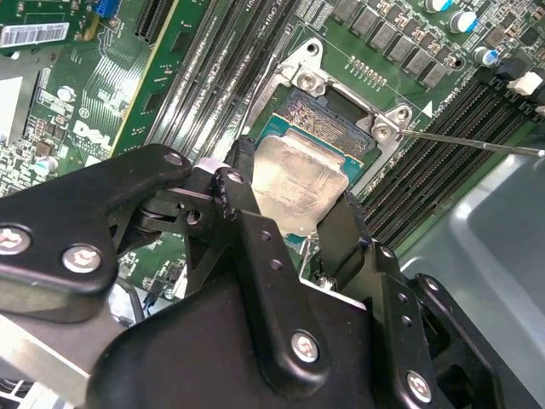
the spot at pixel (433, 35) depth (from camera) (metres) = 0.151
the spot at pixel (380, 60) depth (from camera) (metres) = 0.157
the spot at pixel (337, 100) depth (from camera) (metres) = 0.166
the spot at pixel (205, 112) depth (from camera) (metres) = 0.170
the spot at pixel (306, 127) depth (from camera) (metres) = 0.170
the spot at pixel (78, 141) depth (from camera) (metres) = 0.181
